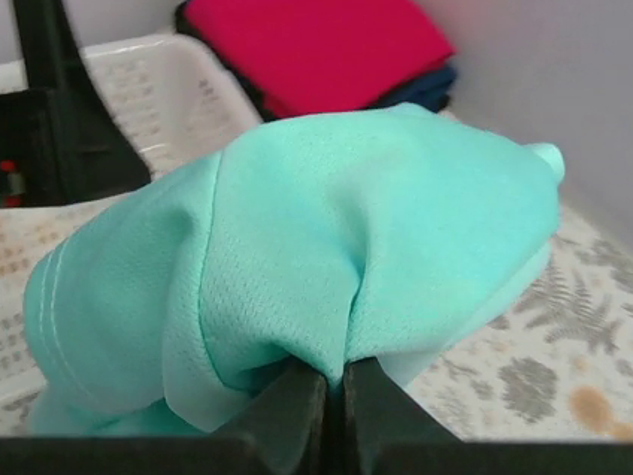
What is the depth value of point (388, 38)? Tell me briefly.
=> Roughly 629 mm from the viewpoint.
Looking at this photo, what's the depth of point (106, 268)? Tell me briefly.
=> Depth: 132 mm.
Tell me whether point (97, 59) is closer to the camera than point (385, 142).
=> No.
Estimate the camera's range to point (332, 347). Tell me briefly.
=> About 109 mm.
Tell me how far into the scene point (508, 181) sits, measured from the camera. Tell me briefly.
=> Close to 138 mm.
